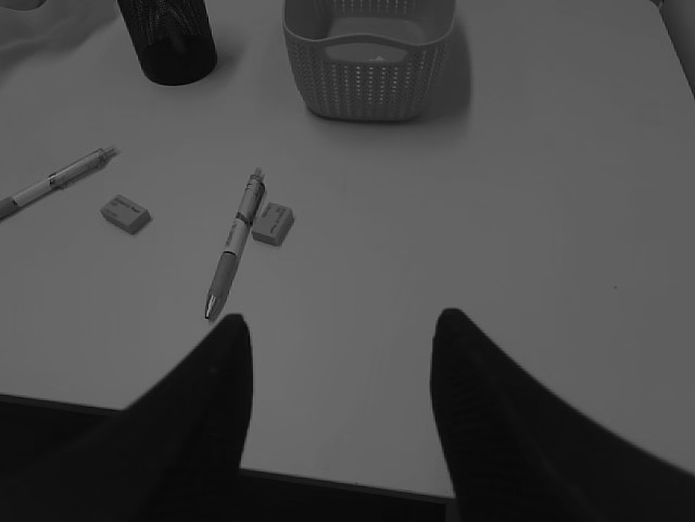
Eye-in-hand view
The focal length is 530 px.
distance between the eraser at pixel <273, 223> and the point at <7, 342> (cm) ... 20
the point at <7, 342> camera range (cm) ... 36
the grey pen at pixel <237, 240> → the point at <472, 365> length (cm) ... 33
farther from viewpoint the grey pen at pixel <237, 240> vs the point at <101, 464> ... grey pen at pixel <237, 240>
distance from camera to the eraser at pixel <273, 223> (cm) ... 41
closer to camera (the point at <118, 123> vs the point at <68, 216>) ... point at <68, 216>
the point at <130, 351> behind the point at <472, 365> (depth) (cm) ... 27
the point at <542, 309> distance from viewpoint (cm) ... 38
